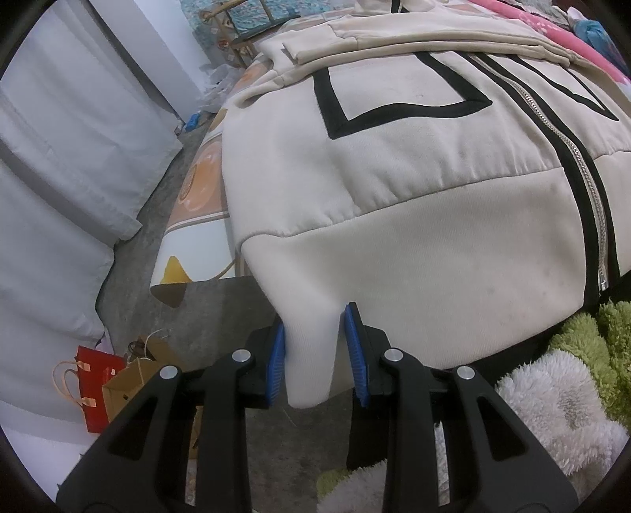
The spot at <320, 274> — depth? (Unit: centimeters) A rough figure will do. 12
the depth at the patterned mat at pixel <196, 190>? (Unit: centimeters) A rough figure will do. 18
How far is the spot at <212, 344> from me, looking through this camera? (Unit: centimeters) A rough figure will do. 66
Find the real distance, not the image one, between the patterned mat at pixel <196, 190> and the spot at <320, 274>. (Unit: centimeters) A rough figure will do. 14
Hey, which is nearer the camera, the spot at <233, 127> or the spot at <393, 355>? spot at <393, 355>
